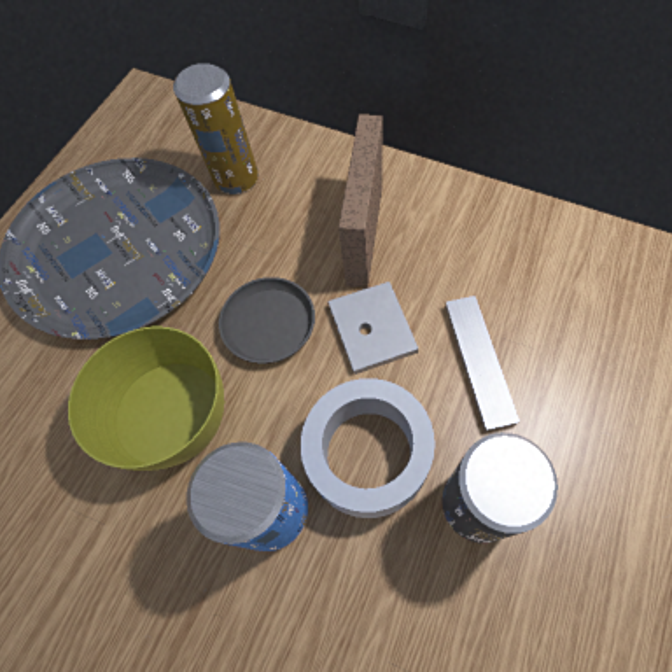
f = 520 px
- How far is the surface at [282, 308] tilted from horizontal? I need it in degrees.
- 0°
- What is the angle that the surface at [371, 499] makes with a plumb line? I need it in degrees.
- 90°
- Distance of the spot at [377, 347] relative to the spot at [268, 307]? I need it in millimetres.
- 122 mm
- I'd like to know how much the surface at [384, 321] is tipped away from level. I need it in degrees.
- 0°
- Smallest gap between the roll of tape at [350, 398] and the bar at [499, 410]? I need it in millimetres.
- 53 mm
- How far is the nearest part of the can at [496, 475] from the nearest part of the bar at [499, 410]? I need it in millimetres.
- 30 mm
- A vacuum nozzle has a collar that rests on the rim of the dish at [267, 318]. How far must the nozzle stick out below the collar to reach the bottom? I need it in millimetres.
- 12 mm
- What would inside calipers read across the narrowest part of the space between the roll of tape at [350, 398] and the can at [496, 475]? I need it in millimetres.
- 18 mm
